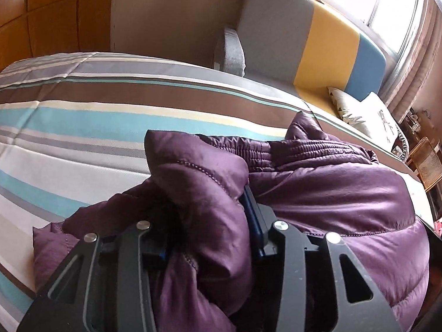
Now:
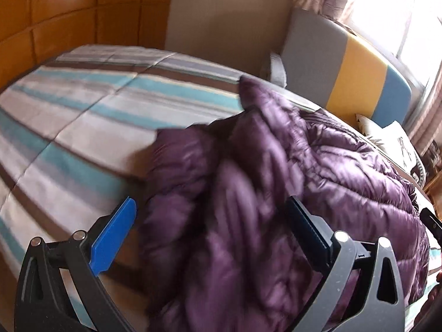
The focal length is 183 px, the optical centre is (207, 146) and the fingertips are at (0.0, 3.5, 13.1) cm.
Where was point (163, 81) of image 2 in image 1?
[65, 108]
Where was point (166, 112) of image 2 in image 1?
[58, 172]
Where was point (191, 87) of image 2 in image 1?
[99, 110]
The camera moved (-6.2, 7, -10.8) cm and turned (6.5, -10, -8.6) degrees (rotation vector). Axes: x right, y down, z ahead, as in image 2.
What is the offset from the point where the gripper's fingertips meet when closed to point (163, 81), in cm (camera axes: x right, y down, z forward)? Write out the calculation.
Match in image 1: (65, 108)
Lens distortion: too large to triangulate
Depth by eye ≈ 32.7 cm
Right of the camera ≈ -8.5 cm
Down from the camera ≈ -12.4 cm
Offset = (right, down, depth) - fingertips = (-8.5, -12.4, 32.7) - (0.0, 3.5, 13.1) = (-8.5, -15.9, 19.6) cm
Is that point where the fingertips would close? no
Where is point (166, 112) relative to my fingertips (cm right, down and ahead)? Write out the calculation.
Match in image 1: (58, 172)
Lens distortion: too large to triangulate
Depth by eye ≈ 25.6 cm
Right of the camera ≈ -5.8 cm
Down from the camera ≈ -4.9 cm
Offset = (right, down, depth) - fingertips = (-5.8, -4.9, 25.6) - (0.0, 3.5, 13.1) = (-5.8, -8.4, 12.5) cm
Is that point where the fingertips would close? no
